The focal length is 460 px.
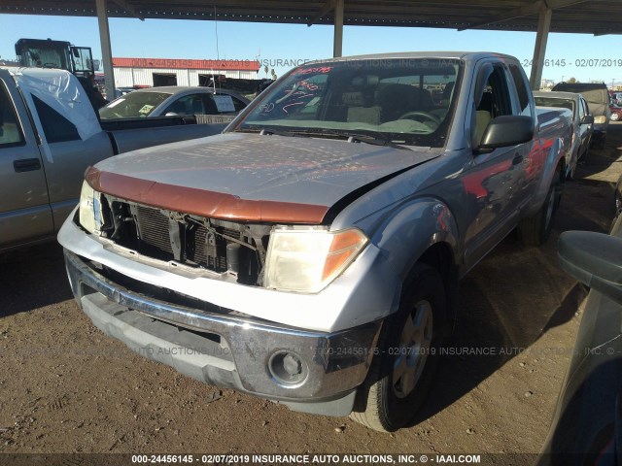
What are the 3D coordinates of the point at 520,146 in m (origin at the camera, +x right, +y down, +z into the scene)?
(1.63, -0.68, 3.56)

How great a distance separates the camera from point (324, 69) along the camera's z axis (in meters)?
3.51

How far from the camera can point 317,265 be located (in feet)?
5.70

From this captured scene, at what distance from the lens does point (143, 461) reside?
2109mm

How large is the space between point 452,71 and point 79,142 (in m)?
3.20

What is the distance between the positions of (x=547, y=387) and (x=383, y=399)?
1289 mm

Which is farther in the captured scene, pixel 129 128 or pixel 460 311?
pixel 129 128

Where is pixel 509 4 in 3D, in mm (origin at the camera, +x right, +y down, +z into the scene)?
(9866, -11362, 22688)

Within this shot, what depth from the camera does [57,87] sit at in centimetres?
418

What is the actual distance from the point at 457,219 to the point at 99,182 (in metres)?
1.89

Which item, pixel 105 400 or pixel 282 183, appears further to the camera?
pixel 105 400

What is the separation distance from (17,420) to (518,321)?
10.8 ft

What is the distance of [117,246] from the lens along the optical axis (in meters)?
2.26

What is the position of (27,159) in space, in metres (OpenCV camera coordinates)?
(-2.28, -0.59, 3.68)

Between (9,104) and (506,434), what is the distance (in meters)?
4.31

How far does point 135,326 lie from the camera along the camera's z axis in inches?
84.0

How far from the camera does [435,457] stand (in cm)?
217

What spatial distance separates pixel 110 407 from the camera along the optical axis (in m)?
2.46

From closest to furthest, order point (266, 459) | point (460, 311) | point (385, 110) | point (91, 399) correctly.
point (266, 459) < point (91, 399) < point (385, 110) < point (460, 311)

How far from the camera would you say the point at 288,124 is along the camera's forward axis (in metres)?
3.19

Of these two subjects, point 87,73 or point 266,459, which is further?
point 87,73

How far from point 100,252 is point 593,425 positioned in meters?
2.09

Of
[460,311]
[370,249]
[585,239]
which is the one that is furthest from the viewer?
[460,311]
